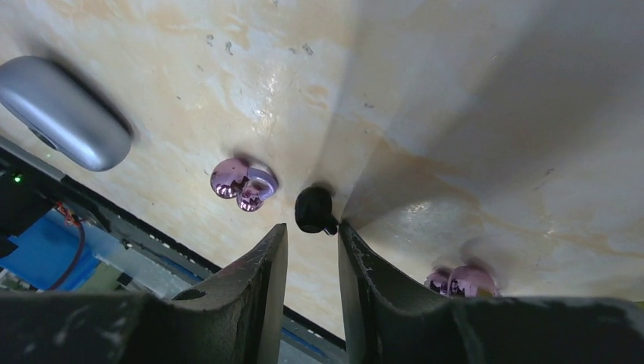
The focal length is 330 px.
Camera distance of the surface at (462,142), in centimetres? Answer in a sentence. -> Judging by eye, the surface at (462,142) is 8.6 cm from the camera.
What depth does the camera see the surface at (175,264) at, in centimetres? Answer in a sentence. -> Judging by eye, the surface at (175,264) is 41.1 cm from the camera.
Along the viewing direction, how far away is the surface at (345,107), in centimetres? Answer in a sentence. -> The surface at (345,107) has a depth from the camera of 9.6 cm.
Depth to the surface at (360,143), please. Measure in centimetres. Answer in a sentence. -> The estimated depth of the surface at (360,143) from the camera is 10.4 cm.
